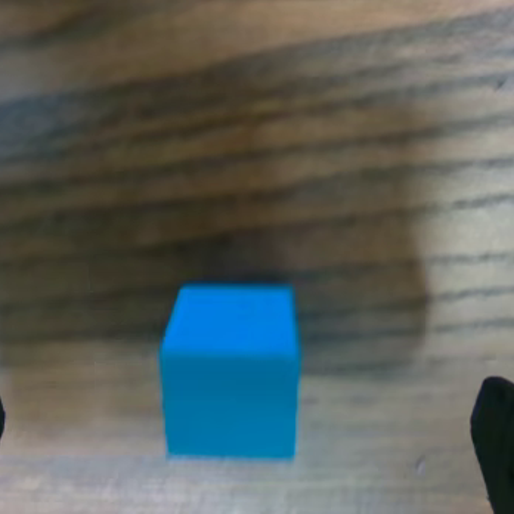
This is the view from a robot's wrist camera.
Query: What would you say the width of the blue cube located at 232,368 is? (in mm)
Result: 26mm
